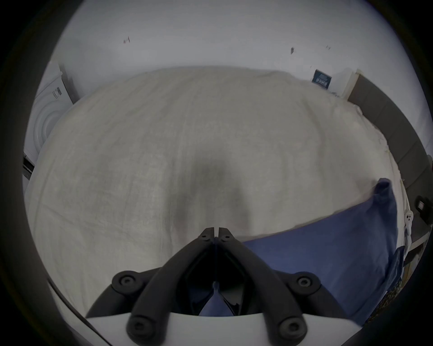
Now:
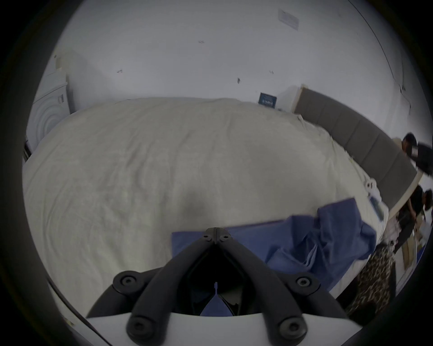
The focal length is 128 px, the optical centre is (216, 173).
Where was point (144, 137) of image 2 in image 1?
[201, 177]
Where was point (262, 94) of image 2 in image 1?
[317, 71]
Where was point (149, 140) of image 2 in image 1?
[218, 189]
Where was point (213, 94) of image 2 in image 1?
[260, 64]
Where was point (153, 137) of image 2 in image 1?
[223, 178]
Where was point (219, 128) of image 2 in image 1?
[319, 143]
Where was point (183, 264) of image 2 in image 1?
on the gripper
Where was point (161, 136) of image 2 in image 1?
[242, 173]
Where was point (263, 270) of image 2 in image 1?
on the gripper
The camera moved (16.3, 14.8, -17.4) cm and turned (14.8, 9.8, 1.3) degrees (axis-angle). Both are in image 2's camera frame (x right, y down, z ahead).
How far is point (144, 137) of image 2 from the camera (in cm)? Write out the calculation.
Same point in image 1: (201, 177)
Lens distortion: too large to triangulate
Depth ≈ 32.0 cm
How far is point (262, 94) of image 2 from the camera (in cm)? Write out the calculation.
Same point in image 1: (317, 71)
Lens distortion: too large to triangulate
Depth ≈ 93.5 cm
